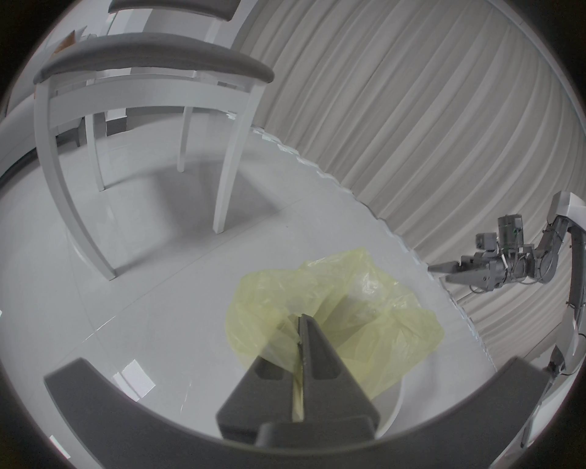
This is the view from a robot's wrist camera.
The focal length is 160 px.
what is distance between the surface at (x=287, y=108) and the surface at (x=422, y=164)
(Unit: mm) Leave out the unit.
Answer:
1165
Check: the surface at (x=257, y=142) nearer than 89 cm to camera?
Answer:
no
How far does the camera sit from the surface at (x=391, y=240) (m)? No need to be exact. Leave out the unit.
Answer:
1.08
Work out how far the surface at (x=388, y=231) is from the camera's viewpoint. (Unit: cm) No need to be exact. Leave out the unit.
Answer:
117
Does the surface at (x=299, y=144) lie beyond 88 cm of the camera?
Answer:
yes
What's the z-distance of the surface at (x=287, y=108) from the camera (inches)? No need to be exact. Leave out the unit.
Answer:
45
